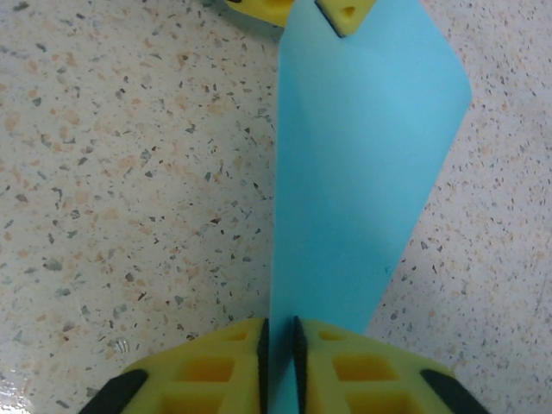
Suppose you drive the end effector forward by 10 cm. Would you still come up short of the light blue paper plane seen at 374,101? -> no
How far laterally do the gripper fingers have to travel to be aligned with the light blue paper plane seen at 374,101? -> 3.8 cm right
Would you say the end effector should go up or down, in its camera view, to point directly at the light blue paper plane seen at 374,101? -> up
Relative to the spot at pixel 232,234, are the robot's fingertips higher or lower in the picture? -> lower
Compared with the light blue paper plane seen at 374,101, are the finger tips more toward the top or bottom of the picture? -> bottom
